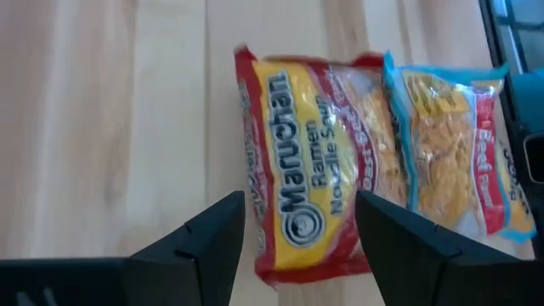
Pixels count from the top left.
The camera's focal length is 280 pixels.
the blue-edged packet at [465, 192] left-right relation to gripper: right
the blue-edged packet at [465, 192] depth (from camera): 17.3 cm
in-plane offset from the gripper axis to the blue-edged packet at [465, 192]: right: 11.1 cm, down: 2.6 cm
